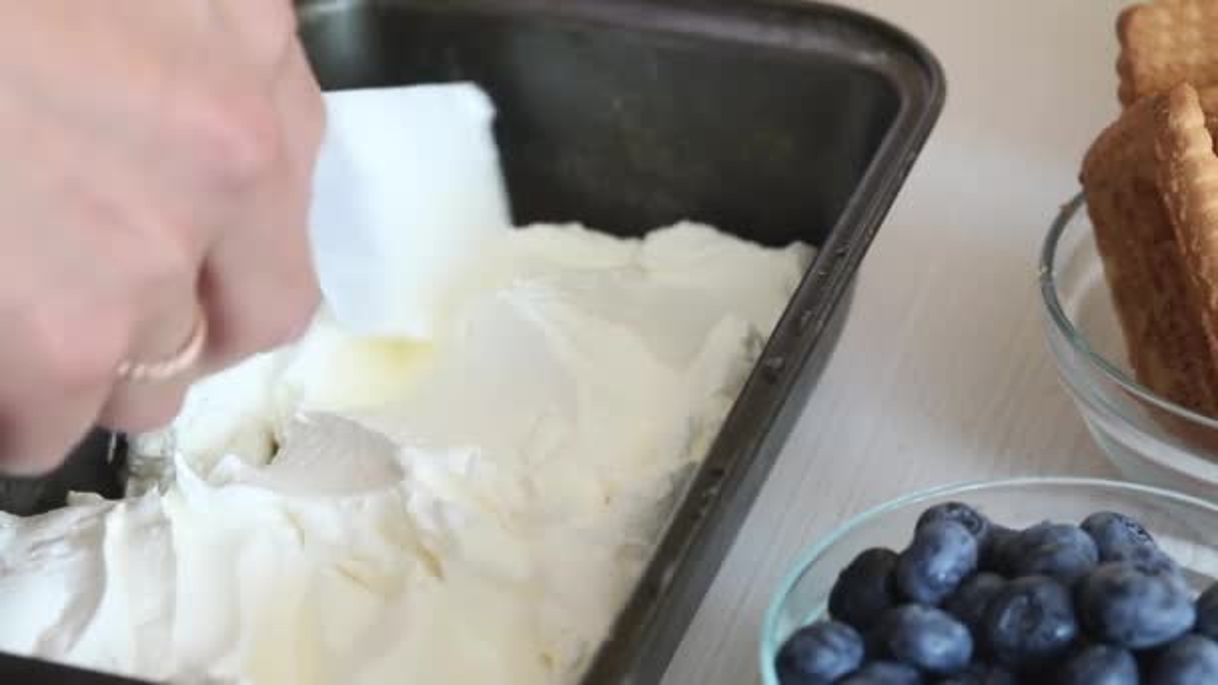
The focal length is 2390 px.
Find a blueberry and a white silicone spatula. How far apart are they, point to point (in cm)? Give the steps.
Blueberry: at (1134, 605), depth ≈ 32.9 cm
White silicone spatula: at (403, 205), depth ≈ 47.4 cm
Gap across the image ≈ 12.9 cm
Depth gap = 47.4 - 32.9 = 14.5 cm
Straight-line distance = √(gap across the image² + depth gap²) = √(12.9² + 14.5²) = 19.4 cm
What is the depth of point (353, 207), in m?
0.464
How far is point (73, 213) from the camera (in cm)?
28.9
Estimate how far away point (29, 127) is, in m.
0.283
